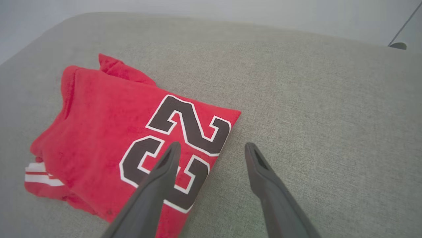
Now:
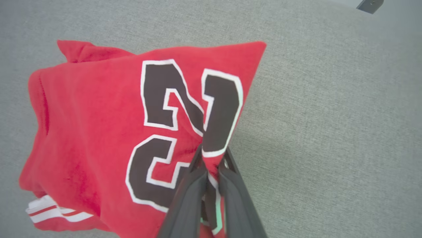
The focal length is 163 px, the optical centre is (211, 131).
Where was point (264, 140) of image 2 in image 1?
[336, 139]
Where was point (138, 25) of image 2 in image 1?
[209, 55]
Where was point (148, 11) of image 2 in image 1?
[217, 47]
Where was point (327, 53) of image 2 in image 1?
[376, 72]
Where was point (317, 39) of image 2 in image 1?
[363, 63]
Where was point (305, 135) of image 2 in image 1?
[376, 136]
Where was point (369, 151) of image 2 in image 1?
out of view
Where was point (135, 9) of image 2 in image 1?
[206, 46]
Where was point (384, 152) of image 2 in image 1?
out of view
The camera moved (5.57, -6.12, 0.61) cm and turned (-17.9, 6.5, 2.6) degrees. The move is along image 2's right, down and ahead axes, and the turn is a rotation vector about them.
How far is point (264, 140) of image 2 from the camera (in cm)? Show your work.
In image 1: (336, 139)
Lens distortion: small
Without the rotation = (336, 139) rotated by (17.9, -6.5, -2.6) degrees = (312, 83)
Parallax in y = 83 − 140 = -57 px
Pixels from centre = 83 − 131 = -48 px
Depth = (focal length × move down − pixels from centre × move ahead) / parallax = (163 × (-6.12) − (-48) × 0.61) / (-57) = (-997.56 − (-29.28)) / (-57) = -968.28 / (-57) = 17.0 cm
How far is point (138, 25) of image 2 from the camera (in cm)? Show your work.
In image 1: (209, 55)
Lens distortion: small
Without the rotation = (209, 55) rotated by (17.9, -6.5, -2.6) degrees = (182, -21)
Parallax in y = -21 − 25 = -46 px
Pixels from centre = -21 − 131 = -152 px
Depth = (focal length × move down − pixels from centre × move ahead) / parallax = (163 × (-6.12) − (-152) × 0.61) / (-46) = (-997.56 − (-92.72)) / (-46) = -904.84 / (-46) = 19.7 cm
